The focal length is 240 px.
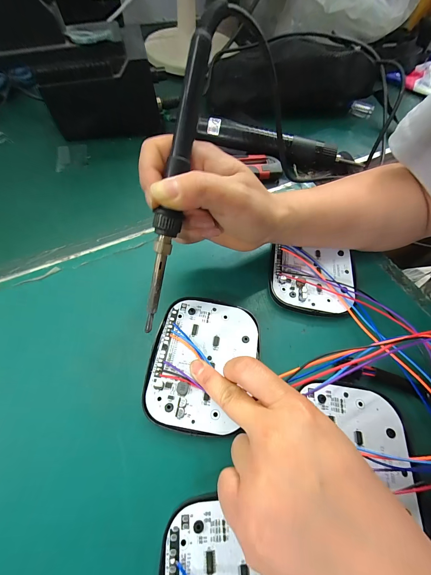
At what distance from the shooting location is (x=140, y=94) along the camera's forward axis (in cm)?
32.9

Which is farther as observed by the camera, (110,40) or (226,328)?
(110,40)

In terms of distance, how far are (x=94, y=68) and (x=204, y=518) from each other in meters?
0.46

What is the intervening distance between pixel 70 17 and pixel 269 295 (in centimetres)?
61.7

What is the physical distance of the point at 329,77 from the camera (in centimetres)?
38.4

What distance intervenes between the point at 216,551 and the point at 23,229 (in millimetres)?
521

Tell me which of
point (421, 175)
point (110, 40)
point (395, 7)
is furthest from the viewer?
point (395, 7)

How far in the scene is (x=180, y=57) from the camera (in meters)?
0.45

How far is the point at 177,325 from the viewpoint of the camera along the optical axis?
0.22m

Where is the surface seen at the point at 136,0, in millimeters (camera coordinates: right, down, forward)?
(-175, -633, 541)

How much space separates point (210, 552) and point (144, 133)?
0.47 m

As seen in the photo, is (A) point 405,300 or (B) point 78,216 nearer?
(A) point 405,300

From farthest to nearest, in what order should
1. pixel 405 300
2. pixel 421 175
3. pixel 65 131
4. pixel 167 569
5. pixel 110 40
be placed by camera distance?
pixel 65 131 → pixel 110 40 → pixel 405 300 → pixel 421 175 → pixel 167 569

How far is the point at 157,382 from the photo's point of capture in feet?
0.64

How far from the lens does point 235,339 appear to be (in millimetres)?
217

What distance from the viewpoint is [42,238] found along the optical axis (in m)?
0.46

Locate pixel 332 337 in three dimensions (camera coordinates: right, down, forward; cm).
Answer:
(11.0, 4.8, 23.1)

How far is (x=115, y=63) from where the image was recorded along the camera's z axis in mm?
301

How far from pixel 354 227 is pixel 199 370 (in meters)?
0.19

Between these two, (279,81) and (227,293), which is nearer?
(227,293)

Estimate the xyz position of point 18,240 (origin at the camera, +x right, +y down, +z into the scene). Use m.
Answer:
(-0.359, -0.086, 0.446)

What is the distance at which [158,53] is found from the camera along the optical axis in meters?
0.47

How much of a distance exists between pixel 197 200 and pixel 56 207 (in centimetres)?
38.8
